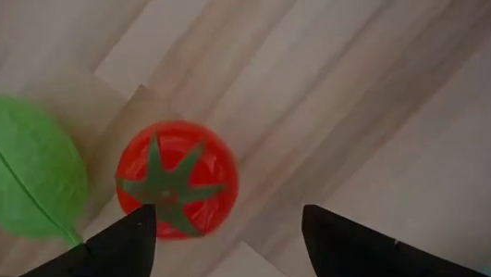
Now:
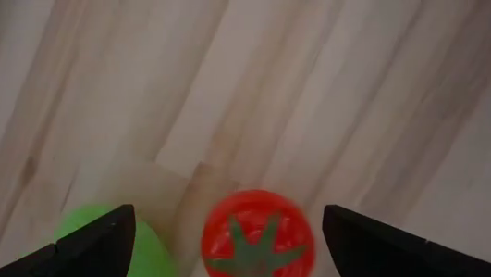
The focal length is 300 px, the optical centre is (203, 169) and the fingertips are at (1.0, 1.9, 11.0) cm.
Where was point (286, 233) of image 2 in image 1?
[207, 169]
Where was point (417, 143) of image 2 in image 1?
[365, 120]
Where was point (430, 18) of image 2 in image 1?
out of view
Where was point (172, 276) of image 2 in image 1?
[81, 193]
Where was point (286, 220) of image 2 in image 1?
[211, 158]
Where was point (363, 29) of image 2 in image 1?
out of view
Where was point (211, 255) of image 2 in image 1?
[124, 176]
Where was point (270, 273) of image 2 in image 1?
[180, 207]
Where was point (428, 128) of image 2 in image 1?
[379, 109]
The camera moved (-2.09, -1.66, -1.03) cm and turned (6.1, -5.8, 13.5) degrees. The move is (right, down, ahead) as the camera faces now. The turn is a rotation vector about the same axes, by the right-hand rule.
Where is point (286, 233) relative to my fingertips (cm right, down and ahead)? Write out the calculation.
Same point in image 1: (207, 169)
Lens distortion: small
Without the rotation = (207, 169) rotated by (-6.1, 5.8, -13.5) degrees = (241, 196)
Disparity in x = 241 - 286 = -45 px
Pixels from centre = 241 - 203 = 38 px
Depth = (focal length * move right - pixels from centre * move ahead) / disparity = (300 * (-2.09) - 38 * (-1.03)) / (-45) = (-627 - (-39.14)) / (-45) = -587.86 / (-45) = 13.1 cm
Right of the camera = (x - centre x) * depth / focal length = (286 - 203) * 13.1 / 300 = 3.6 cm
Down from the camera = (y - centre y) * depth / focal length = (233 - 169) * 13.1 / 300 = 2.8 cm
Offset = (right, down, depth) - fingertips = (3.6, 2.8, 13.1) - (1.0, 1.9, 11.0) = (2.6, 0.9, 2.1) cm
Between the fingers? no
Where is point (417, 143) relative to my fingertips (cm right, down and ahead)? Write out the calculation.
Same point in image 1: (365, 120)
Lens distortion: small
Without the rotation = (365, 120) rotated by (-6.1, 5.8, -13.5) degrees = (390, 109)
Disparity in y = 109 - 143 = -34 px
Pixels from centre = 109 - 169 = -60 px
Depth = (focal length * move down - pixels from centre * move ahead) / disparity = (300 * (-1.66) - (-60) * (-1.03)) / (-34) = (-498 - 61.8) / (-34) = -559.8 / (-34) = 16.5 cm
Right of the camera = (x - centre x) * depth / focal length = (417 - 203) * 16.5 / 300 = 11.8 cm
Down from the camera = (y - centre y) * depth / focal length = (143 - 169) * 16.5 / 300 = -1.4 cm
Offset = (right, down, depth) - fingertips = (11.8, -1.4, 16.5) - (1.0, 1.9, 11.0) = (10.8, -3.3, 5.5) cm
Between the fingers? no
